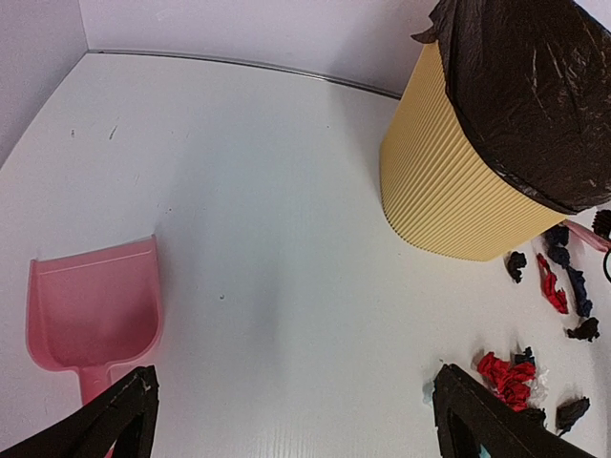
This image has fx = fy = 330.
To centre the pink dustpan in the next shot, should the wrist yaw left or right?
left
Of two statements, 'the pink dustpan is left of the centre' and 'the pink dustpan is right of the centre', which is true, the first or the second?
the first
